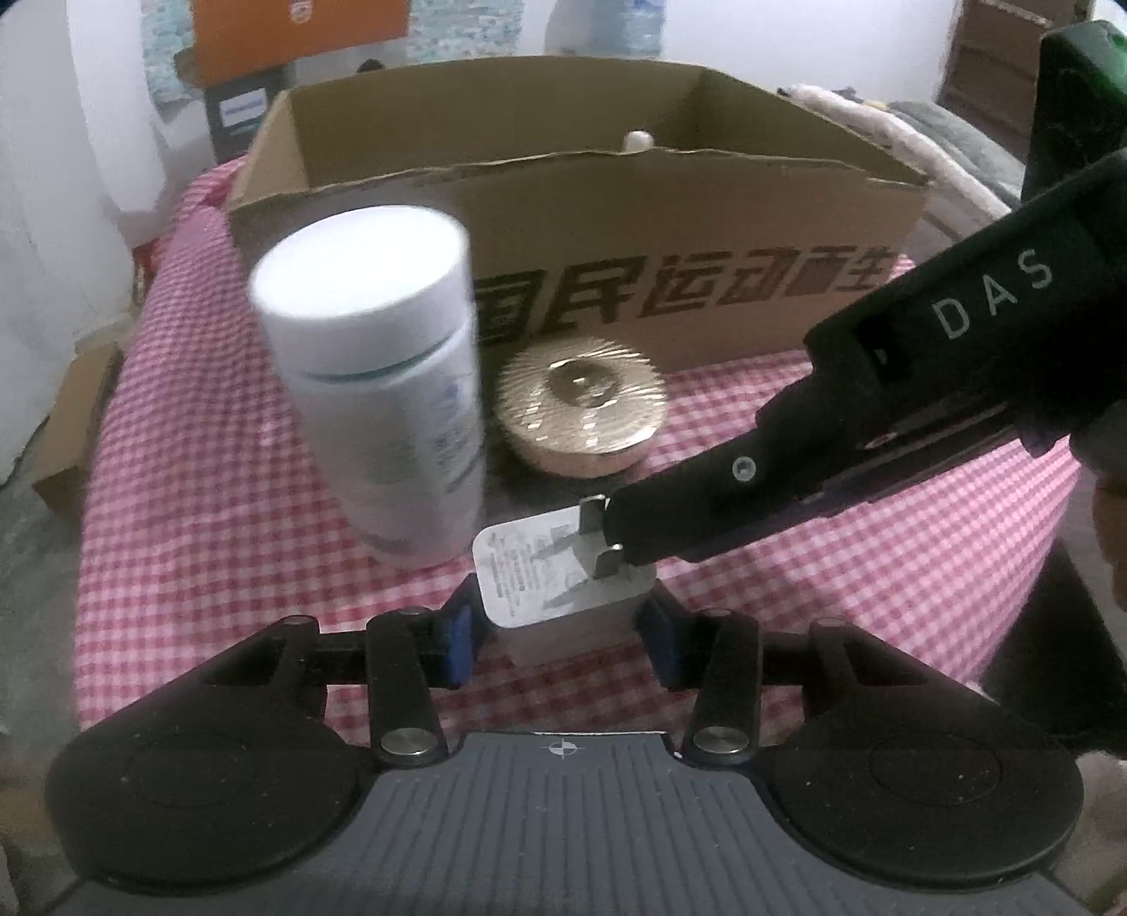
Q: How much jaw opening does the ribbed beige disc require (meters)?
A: Roughly 0.054 metres.
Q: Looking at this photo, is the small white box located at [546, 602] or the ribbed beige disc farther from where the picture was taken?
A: The ribbed beige disc is the farther one.
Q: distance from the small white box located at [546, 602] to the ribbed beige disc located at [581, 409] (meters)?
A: Just about 0.070 metres.
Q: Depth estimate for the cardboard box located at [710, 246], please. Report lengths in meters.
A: It's 0.184 metres away.
